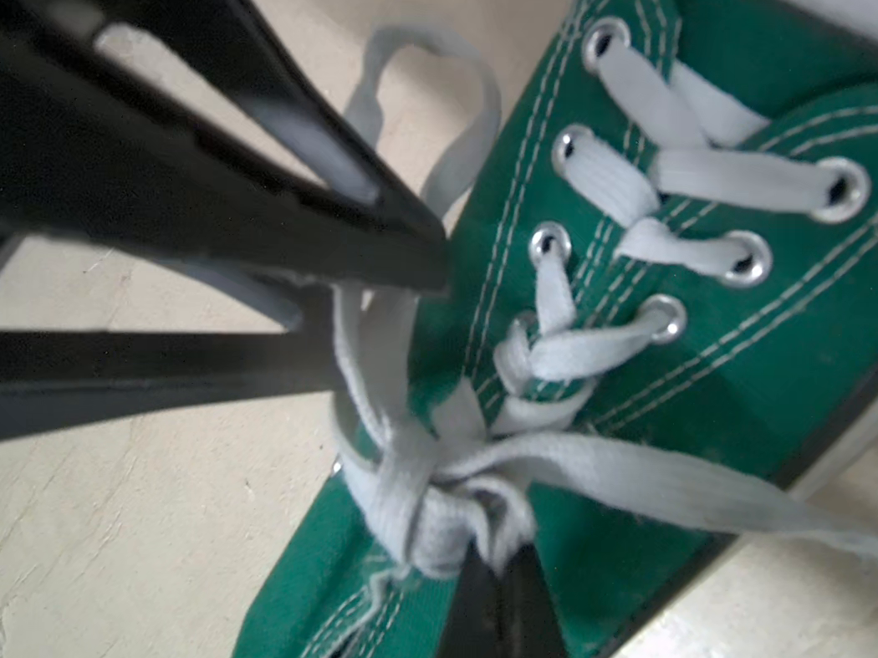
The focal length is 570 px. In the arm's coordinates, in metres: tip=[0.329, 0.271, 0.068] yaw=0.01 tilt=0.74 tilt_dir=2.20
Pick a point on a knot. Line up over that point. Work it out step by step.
Knot: pixel (445, 509)
Where the gripper would land: (590, 499)
Error right in the picture ≈ -0.002 m
Error up in the picture ≈ 0.014 m
Picture right, in the arm's axes = (cos(yaw), sin(yaw)) = (cos(0.01), sin(0.01)) = (1.000, 0.010)
Picture up, in the arm's axes = (-sin(yaw), cos(yaw)) = (-0.010, 1.000)
Move = error right · picture right + error up · picture up = -0.002 · (1.000, 0.010) + 0.014 · (-0.010, 1.000) = (-0.002, 0.014) m
Target = tip + move = (0.329, 0.271) + (-0.002, 0.014) = (0.327, 0.285) m
Length of the move = √((-0.002)² + 0.014²) = 0.014 m
Lined up to begin with (within 0.02 m)? 0.014 < 0.02, so yes
